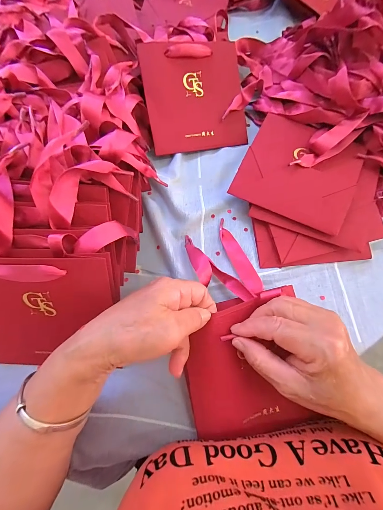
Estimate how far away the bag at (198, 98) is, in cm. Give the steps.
Edge pixels: (170, 42), (186, 152)
True size ≈ 15.7 cm
Size in the image = √((186 − 170)² + (152 − 42)²) = 111 px
Focal length ≈ 240 px
Distance from the camera = focal length × true size / size in the image = 240 × 15.7 / 111 = 33.9 cm
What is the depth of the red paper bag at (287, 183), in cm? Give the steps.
Edge pixels: (246, 152), (353, 196)
True size ≈ 14.9 cm
Size in the image = √((353 − 246)² + (196 − 152)²) = 116 px
Distance from the camera = focal length × true size / size in the image = 240 × 14.9 / 116 = 30.8 cm
